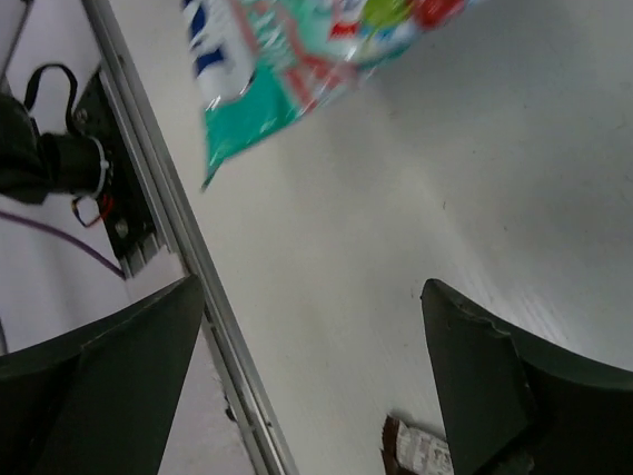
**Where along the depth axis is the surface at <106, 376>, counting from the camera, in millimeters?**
85 millimeters

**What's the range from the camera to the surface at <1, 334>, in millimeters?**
739 millimeters

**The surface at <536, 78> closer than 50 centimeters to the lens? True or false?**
true

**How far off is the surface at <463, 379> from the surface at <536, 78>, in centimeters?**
18.2 centimeters

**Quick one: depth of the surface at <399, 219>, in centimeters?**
26.9 centimeters

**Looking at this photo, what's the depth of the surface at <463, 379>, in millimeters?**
102 millimeters

